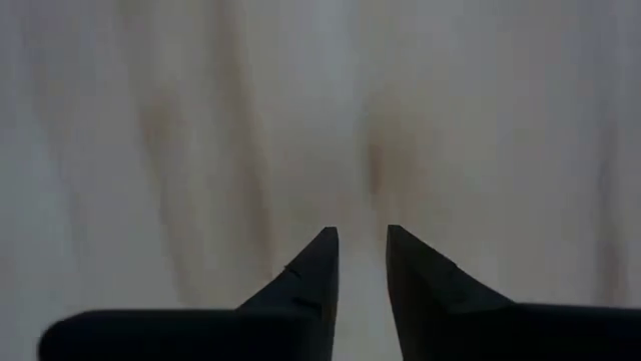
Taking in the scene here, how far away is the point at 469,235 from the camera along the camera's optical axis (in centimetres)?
13.0

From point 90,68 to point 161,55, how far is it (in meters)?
0.032

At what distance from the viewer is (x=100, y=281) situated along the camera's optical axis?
149 millimetres

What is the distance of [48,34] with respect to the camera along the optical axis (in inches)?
5.22

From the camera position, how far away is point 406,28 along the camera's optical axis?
0.392 feet

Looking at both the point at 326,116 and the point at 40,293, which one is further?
the point at 40,293

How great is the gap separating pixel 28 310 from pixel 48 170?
71 millimetres

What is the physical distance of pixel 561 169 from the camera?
123mm

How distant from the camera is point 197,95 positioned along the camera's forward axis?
0.131m

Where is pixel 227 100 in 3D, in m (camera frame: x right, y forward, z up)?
(-0.038, 0.130, 0.033)

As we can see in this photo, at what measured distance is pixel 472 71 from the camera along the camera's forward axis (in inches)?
4.72

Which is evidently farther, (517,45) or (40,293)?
(40,293)

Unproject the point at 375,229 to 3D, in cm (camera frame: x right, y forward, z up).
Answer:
(2.1, 13.3, -1.9)

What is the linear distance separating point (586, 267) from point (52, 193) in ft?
0.746

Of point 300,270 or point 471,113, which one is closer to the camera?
point 300,270

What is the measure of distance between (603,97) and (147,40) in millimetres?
174

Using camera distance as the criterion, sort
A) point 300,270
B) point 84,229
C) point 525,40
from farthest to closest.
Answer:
point 84,229 > point 525,40 > point 300,270

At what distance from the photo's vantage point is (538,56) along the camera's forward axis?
117 mm

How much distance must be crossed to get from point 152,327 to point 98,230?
13.6cm

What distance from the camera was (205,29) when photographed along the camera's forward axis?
12.6 cm

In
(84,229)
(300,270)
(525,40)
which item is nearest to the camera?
(300,270)

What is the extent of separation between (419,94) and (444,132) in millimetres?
17

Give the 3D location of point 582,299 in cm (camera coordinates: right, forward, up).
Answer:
(10.4, 13.0, -4.7)
